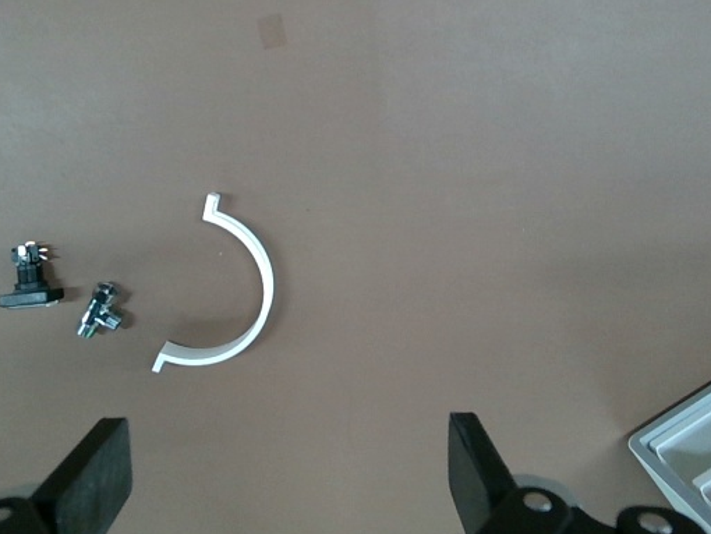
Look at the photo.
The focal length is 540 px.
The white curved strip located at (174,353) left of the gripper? Yes
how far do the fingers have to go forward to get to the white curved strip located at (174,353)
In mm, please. 378 mm more.
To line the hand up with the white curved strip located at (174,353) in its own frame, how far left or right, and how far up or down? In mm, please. Shift 145 mm left and 104 mm down.
